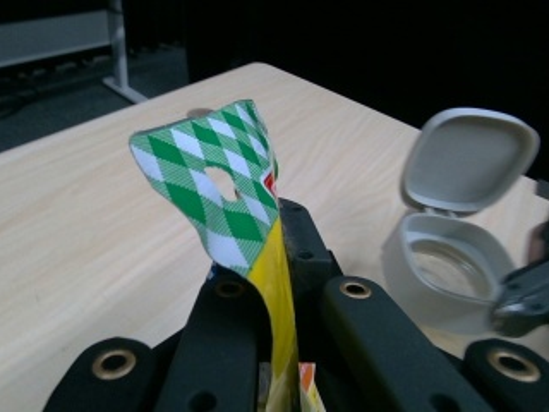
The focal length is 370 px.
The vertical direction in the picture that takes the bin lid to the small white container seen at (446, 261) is down.
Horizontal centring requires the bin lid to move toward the left.
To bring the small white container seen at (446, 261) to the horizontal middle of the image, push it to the left.
